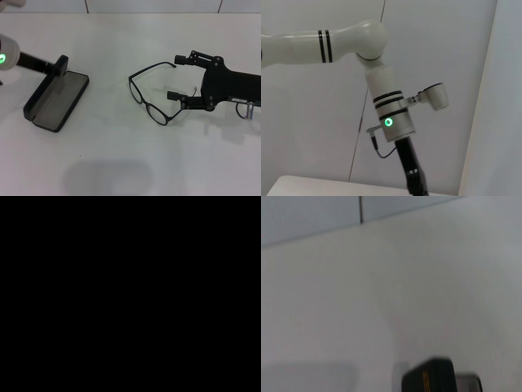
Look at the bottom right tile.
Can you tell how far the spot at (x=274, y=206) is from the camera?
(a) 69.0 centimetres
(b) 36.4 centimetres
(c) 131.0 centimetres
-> b
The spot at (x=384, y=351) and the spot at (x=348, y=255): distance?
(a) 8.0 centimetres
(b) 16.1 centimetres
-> b
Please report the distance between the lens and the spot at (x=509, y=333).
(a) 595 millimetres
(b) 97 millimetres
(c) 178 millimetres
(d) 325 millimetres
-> d
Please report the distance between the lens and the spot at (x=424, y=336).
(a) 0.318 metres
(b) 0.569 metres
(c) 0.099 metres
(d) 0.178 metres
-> a
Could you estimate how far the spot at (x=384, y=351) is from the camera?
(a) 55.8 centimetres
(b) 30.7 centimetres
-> b
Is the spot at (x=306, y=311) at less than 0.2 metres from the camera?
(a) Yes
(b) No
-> b
